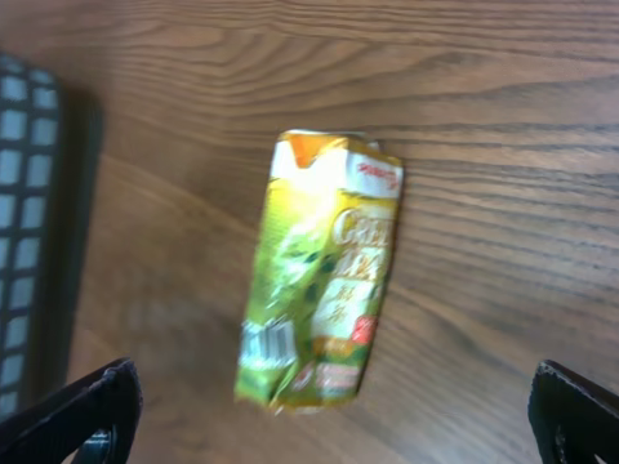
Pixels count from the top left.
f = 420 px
The surface at [571, 270] has a depth from the camera of 167 mm.
The distance of the surface at [470, 41] from the surface at [31, 80] is about 351 mm.
Measured from the camera, the surface at [31, 80] is 359 mm away.
The surface at [571, 270] and the surface at [606, 428] are 118 mm apart.
